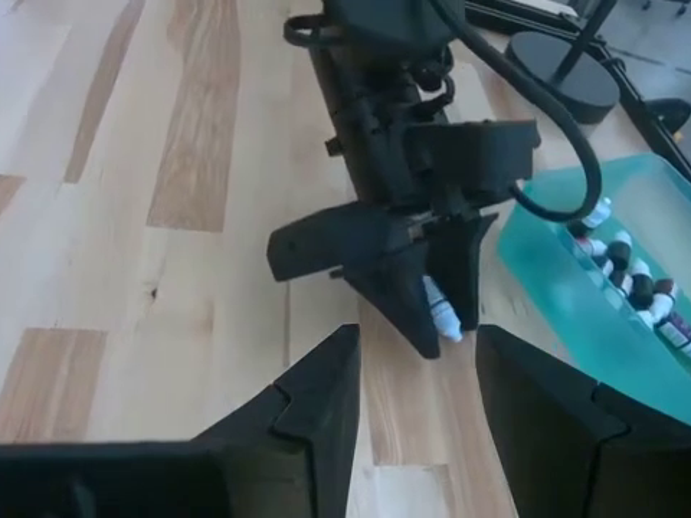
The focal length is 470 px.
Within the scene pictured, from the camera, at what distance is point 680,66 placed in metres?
3.165

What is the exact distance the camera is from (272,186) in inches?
13.60

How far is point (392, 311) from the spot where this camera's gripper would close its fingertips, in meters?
0.159

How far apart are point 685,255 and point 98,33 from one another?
0.548 meters

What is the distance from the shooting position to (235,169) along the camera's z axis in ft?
1.134

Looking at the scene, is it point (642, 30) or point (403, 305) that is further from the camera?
point (642, 30)

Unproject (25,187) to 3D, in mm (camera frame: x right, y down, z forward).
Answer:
(-192, -43, 291)

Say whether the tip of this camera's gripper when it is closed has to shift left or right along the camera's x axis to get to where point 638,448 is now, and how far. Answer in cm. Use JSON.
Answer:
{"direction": "right", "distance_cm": 1.6}

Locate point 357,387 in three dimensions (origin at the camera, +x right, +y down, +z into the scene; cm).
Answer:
(0.3, 2.6, 9.5)

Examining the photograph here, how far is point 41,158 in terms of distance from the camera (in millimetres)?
307

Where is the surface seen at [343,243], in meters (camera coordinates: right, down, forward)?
(-0.001, -0.007, 0.228)

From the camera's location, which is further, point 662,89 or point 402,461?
point 662,89

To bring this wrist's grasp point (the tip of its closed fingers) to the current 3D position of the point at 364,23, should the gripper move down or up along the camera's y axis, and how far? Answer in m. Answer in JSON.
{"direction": "up", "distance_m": 0.118}

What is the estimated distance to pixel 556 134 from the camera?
1.658 ft

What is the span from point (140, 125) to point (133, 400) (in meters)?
0.205

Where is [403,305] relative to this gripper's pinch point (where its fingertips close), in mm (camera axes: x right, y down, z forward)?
(16, 8, 157)

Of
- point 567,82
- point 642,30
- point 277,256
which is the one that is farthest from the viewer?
point 642,30

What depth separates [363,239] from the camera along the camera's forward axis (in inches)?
9.31

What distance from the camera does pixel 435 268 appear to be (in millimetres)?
307

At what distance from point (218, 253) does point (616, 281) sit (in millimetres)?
294

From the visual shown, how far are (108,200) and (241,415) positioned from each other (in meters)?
0.277

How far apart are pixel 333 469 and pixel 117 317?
0.219m

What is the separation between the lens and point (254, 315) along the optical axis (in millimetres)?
279

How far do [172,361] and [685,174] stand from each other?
0.572 m

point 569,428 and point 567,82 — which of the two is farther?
point 567,82

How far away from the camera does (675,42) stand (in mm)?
3447

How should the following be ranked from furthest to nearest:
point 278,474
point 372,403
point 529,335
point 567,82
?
point 567,82
point 529,335
point 372,403
point 278,474
